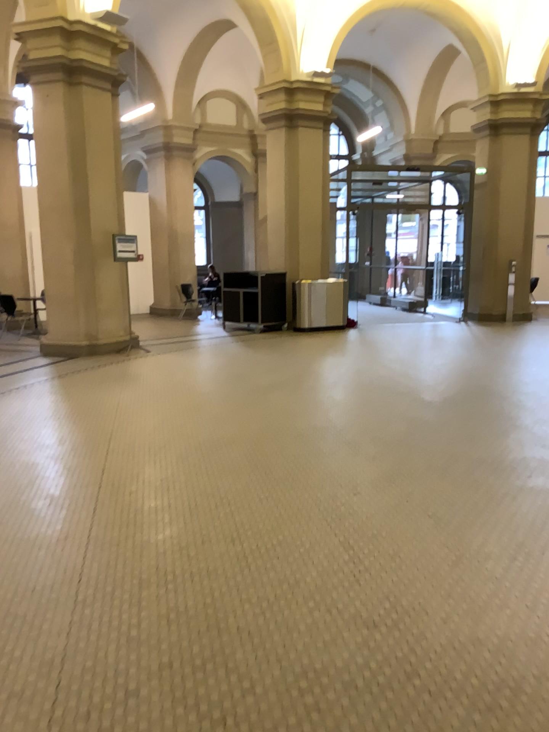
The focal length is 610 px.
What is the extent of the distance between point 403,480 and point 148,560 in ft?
5.89

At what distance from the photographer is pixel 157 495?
12.5 ft

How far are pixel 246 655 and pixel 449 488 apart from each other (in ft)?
6.59

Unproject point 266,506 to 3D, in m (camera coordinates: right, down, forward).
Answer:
(-0.06, 0.85, 3.62)

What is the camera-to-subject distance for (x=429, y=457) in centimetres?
442

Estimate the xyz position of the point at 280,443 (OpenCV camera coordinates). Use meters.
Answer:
(0.04, 0.63, 4.79)

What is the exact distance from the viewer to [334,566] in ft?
9.59

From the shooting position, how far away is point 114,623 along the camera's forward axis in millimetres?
2490

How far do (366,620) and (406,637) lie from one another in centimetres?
18

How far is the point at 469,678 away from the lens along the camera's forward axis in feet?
7.07

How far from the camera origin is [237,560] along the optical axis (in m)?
2.98

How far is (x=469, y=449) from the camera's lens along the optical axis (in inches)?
181

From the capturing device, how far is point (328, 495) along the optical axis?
3.78m

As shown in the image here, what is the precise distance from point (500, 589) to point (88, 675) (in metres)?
1.77

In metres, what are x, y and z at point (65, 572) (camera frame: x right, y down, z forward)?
(-1.01, 1.00, 2.90)

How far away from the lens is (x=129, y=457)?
4.47 metres

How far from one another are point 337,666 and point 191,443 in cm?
277
